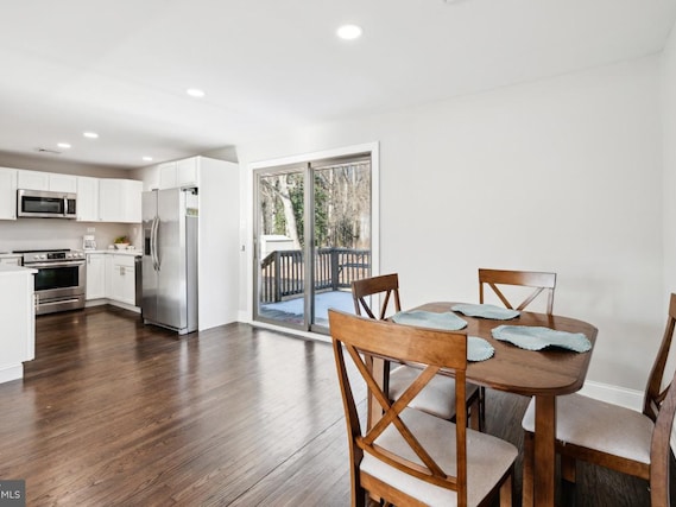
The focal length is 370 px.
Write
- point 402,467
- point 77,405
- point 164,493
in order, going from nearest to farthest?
1. point 402,467
2. point 164,493
3. point 77,405

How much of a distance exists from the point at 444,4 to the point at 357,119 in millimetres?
1936

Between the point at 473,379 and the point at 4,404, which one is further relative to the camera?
the point at 4,404

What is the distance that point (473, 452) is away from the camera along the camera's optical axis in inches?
48.9

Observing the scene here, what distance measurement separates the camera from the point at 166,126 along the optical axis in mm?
4155

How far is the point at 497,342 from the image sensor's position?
1.62 metres

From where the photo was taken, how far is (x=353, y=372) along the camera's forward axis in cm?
331

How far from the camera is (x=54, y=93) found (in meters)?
3.10

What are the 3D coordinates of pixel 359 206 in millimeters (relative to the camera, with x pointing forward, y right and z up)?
(4068, 231, 526)

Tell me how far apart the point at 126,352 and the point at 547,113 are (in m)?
4.47

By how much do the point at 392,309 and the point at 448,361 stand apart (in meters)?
2.87

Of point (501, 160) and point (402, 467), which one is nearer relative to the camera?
point (402, 467)

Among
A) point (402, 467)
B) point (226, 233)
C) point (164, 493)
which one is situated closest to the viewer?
point (402, 467)

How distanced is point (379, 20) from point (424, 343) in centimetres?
198

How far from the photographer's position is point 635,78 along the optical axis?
2640 mm

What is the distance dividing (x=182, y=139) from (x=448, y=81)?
341 cm

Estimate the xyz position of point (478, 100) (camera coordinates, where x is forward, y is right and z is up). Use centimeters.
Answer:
(322, 121, 133)

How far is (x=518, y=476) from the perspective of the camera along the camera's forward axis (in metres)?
1.87

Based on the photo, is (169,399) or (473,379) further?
(169,399)

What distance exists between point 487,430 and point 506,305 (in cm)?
79

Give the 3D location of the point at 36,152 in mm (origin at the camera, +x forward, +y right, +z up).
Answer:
(5270, -4499, 1503)

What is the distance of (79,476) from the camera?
1.81m

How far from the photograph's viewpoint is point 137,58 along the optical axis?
2535mm
